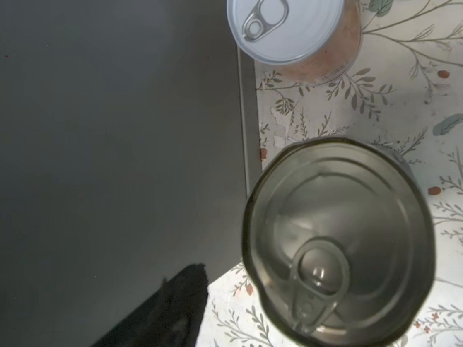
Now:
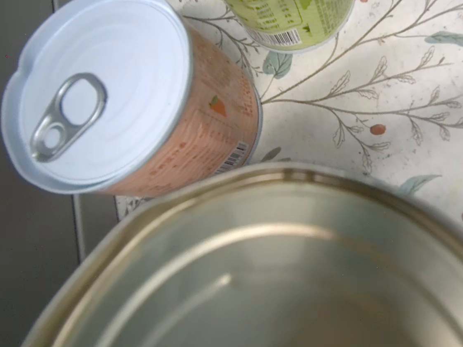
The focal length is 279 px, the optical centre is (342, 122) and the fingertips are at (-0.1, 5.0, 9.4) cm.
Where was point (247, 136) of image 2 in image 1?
[351, 55]
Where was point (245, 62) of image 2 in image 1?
out of view
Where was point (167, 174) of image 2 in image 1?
[309, 67]
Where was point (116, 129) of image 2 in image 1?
[291, 33]
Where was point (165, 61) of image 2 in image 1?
out of view
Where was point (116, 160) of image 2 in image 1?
[290, 51]
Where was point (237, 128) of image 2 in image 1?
[348, 48]
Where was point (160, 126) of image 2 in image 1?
[318, 38]
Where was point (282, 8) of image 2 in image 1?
out of view
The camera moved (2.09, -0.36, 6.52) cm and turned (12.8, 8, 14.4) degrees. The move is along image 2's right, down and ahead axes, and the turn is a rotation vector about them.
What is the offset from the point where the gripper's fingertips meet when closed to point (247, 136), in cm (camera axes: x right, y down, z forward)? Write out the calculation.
Same point in image 1: (351, 55)
Lens distortion: small
With the camera's turn undone = (351, 55) rotated by (-12.8, -8, -14.4) degrees = (304, 122)
Disparity in x = 304 - 247 = 57 px
Pixels from centre = 304 - 342 = -38 px
Depth = (focal length × move right - pixels from centre × move ahead) / disparity = (279 × 2.09 - (-38) × 6.52) / 57 = (583.11 - (-247.76)) / 57 = 830.87 / 57 = 14.6 cm
Right of the camera = (x - centre x) × depth / focal length = (247 - 342) × 14.6 / 279 = -5.0 cm
Down from the camera = (y - centre y) × depth / focal length = (136 - 122) × 14.6 / 279 = 0.7 cm
Offset = (right, down, depth) - fingertips = (-5.0, 0.7, 14.6) - (-0.1, 5.0, 9.4) = (-4.9, -4.3, 5.2) cm
Would the fingertips close on that exact spot? no
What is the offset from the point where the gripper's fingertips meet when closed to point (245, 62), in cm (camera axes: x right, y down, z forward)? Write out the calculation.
Same point in image 1: out of view, so can't triangulate
Estimated depth ≈ 16.8 cm
Right of the camera ≈ -5.9 cm
Down from the camera ≈ -3.4 cm
Offset = (right, down, depth) - fingertips = (-5.9, -3.4, 16.8) - (-0.1, 5.0, 9.4) = (-5.8, -8.4, 7.4) cm
Would the fingertips close on that exact spot? no
